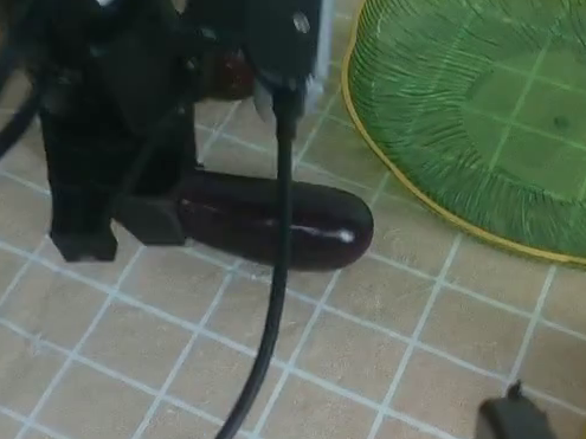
How far off is the point at (385, 101) from whoever took this picture? Report lengths in centimeters. Roughly is fine.
About 60 centimetres.
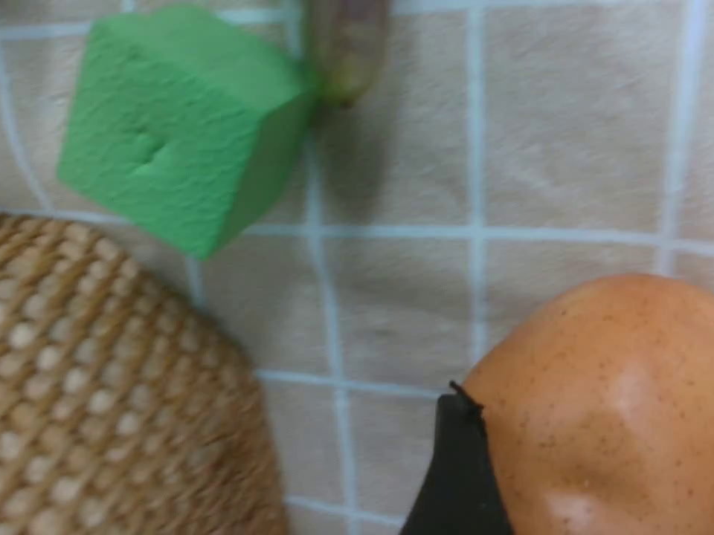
How far off is the point at (44, 99) from whoever took this picture? Report lengths in centimeters. Roughly is fine.
About 17 centimetres.
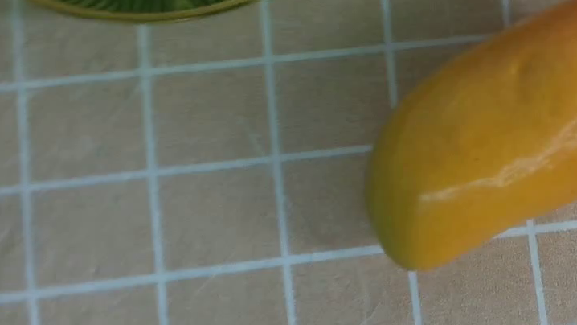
How far off is the point at (309, 295) from whoever took this picture? Report lengths in centimeters. Roughly is fine.
About 28 centimetres.
